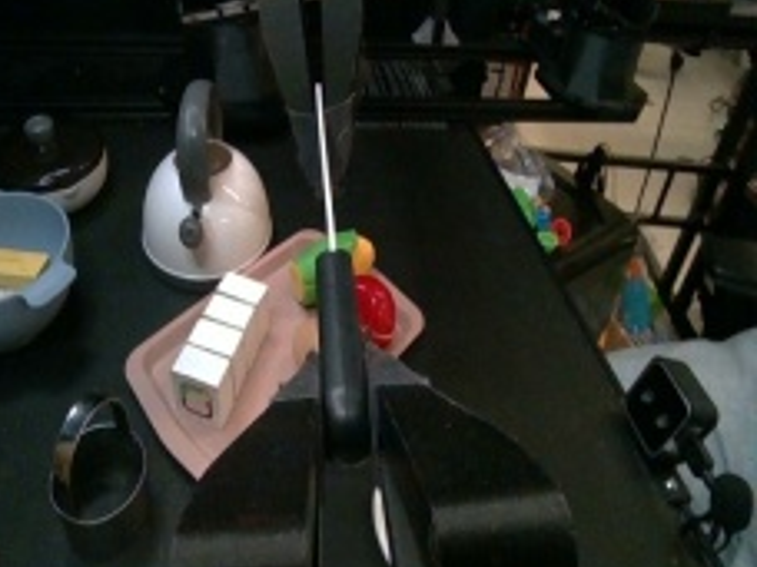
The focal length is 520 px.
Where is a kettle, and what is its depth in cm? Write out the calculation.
Location: (207, 210)
Edges: (143, 211), (247, 159)
Size in pixels = √((247 - 143)² + (211 - 159)²) = 116 px
True size ≈ 10.1 cm
Distance = focal length × true size / size in pixels = 520 × 10.1 / 116 = 45.3 cm
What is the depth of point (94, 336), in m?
0.428
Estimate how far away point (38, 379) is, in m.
0.399
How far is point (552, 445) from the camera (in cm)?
39.4
